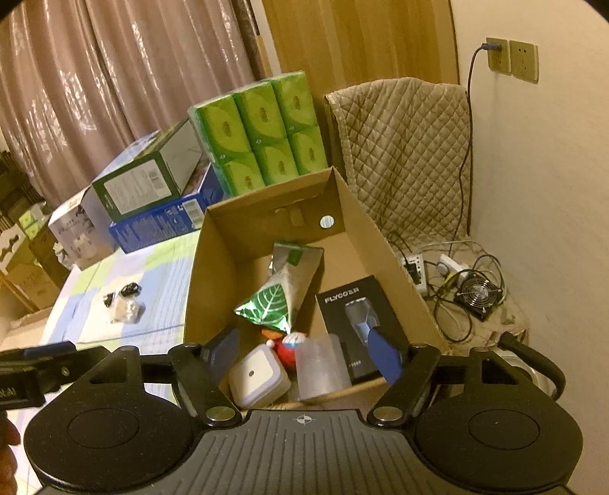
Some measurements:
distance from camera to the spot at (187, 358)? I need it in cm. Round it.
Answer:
Around 8cm.
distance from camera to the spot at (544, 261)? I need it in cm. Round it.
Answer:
Around 52cm.
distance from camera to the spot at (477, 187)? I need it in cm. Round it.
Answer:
Around 75cm.
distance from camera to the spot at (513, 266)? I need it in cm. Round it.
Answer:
Around 66cm.
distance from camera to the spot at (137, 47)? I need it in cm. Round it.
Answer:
Around 98cm.
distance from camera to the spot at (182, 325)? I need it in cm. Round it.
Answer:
Around 45cm.
